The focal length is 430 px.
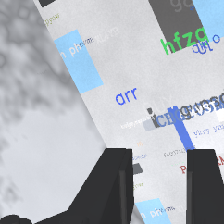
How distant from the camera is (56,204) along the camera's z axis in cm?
28.1

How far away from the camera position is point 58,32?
0.754 ft

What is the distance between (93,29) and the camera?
0.715 feet

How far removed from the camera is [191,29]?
0.624ft

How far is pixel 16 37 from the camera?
0.246 metres

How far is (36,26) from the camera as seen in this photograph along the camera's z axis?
0.236m

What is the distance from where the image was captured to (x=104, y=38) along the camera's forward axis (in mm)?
216
